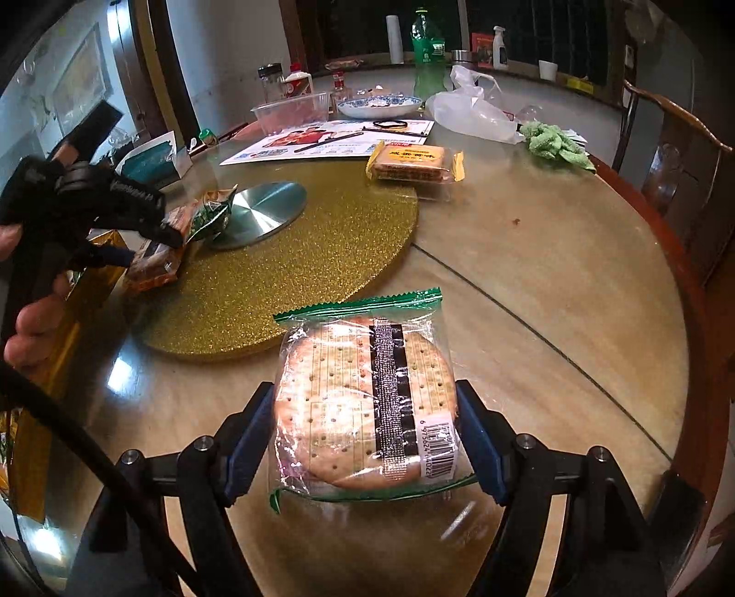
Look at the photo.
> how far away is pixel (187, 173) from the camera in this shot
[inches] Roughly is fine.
18 inches.
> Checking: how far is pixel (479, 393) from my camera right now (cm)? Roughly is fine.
14 centimeters.
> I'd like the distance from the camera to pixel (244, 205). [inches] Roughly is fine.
10 inches.
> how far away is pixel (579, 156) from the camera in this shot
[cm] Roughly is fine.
28 centimeters.
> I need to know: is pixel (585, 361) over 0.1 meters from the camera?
Yes.
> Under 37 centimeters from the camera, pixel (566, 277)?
Yes.
